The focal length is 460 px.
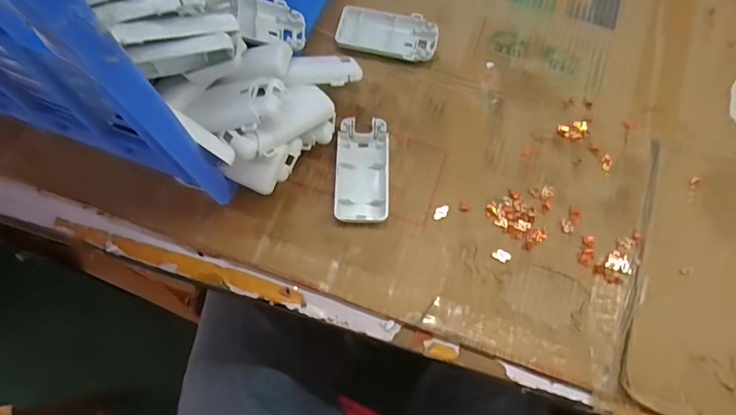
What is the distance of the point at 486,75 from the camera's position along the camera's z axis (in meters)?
0.45

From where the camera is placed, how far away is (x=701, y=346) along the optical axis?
36.9 centimetres

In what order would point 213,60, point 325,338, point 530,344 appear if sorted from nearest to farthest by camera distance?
point 213,60 < point 530,344 < point 325,338

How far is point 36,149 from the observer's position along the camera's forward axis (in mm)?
399

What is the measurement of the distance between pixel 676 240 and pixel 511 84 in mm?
200

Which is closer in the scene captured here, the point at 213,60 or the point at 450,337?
the point at 213,60

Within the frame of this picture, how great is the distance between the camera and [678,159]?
42.1 centimetres

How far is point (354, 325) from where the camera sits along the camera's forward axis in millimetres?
379

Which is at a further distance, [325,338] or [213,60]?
[325,338]

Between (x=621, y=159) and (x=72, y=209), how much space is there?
1.593 feet

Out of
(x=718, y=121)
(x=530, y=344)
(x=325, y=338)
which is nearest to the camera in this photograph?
(x=530, y=344)

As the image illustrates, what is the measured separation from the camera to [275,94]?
13.39 inches

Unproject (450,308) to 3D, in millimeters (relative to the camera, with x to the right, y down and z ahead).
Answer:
(67, 82, 377)

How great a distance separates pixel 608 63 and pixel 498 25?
113 mm

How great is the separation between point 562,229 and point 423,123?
6.07 inches

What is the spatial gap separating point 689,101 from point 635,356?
255 millimetres

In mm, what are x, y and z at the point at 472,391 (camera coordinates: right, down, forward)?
(116, 204, 514)

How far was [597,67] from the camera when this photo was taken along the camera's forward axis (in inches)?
17.74

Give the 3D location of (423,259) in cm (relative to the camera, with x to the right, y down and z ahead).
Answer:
(4.7, 4.4, 39.3)

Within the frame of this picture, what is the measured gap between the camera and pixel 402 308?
378 mm

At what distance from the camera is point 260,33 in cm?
40.9

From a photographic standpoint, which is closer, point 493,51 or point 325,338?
point 493,51

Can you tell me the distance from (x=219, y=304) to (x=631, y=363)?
0.42 meters
